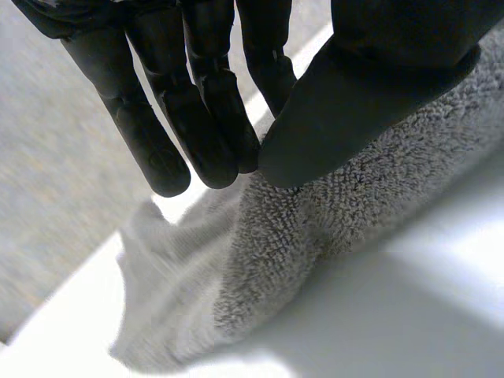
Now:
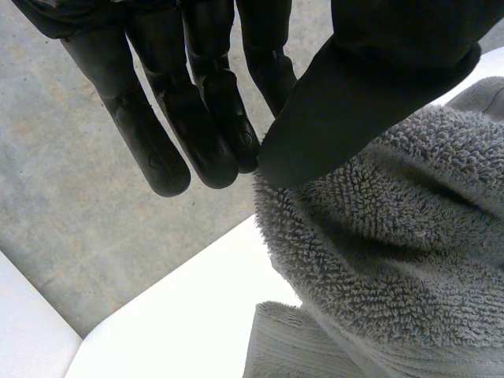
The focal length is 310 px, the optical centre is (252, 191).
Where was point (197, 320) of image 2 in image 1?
[114, 290]
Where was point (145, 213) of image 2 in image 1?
[48, 195]
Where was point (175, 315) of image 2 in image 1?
[94, 292]
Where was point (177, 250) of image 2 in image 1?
[96, 228]
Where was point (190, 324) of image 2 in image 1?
[107, 295]
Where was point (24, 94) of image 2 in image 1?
out of view
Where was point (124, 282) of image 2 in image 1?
[43, 273]
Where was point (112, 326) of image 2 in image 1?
[35, 322]
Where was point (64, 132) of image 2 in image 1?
out of view
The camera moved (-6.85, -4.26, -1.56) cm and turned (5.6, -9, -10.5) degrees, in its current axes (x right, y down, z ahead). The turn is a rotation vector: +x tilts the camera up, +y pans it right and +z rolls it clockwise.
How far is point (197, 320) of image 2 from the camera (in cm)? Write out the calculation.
In image 1: (114, 290)
Lens distortion: small
With the camera's turn undone = (114, 290) rotated by (-5.6, 9, 10.5) degrees = (148, 295)
Parallax in x = 148 - 197 = -49 px
Pixels from centre = 148 - 252 = -104 px
Depth = (focal length * move right - pixels from centre * move ahead) / parallax = (310 * (-6.85) - (-104) * (-1.56)) / (-49) = (-2123.5 - 162.24) / (-49) = -2285.74 / (-49) = 46.6 cm
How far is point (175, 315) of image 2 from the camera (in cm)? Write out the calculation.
In image 1: (94, 292)
Lens distortion: small
With the camera's turn undone = (94, 292) rotated by (-5.6, 9, 10.5) degrees = (130, 293)
Parallax in x = 130 - 175 = -45 px
Pixels from centre = 130 - 252 = -122 px
Depth = (focal length * move right - pixels from centre * move ahead) / parallax = (310 * (-6.85) - (-122) * (-1.56)) / (-45) = (-2123.5 - 190.32) / (-45) = -2313.82 / (-45) = 51.4 cm
